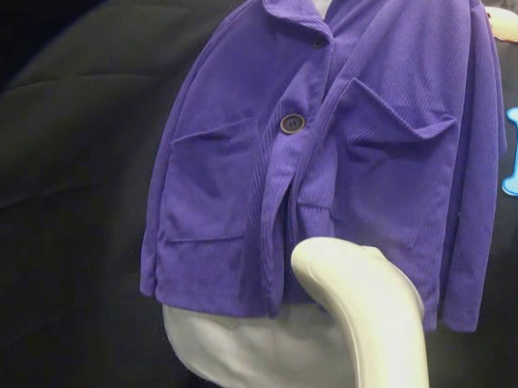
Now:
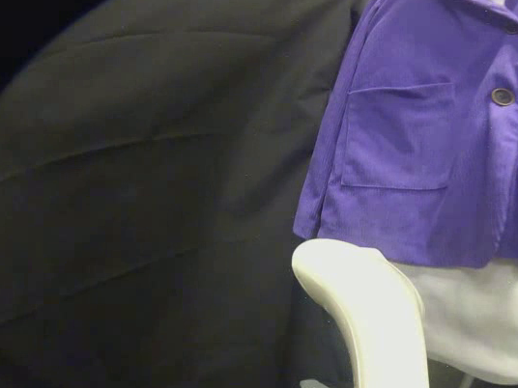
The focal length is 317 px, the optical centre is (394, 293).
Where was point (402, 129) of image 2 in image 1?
[211, 175]
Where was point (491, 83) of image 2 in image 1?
[281, 110]
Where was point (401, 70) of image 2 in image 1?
[212, 113]
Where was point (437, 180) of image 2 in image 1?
[240, 227]
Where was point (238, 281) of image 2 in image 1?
[133, 330]
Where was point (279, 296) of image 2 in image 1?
hidden
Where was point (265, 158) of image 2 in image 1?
[143, 204]
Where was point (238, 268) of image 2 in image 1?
[131, 318]
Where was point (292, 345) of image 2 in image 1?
out of view
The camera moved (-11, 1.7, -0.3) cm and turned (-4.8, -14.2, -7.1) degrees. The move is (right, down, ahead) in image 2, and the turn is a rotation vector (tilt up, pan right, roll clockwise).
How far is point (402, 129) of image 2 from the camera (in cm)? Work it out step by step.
Match in image 1: (211, 175)
Lens distortion: too large to triangulate
Depth: about 29.0 cm
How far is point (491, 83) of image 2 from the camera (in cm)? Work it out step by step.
Match in image 1: (281, 110)
Lens distortion: too large to triangulate
Depth: about 22.0 cm
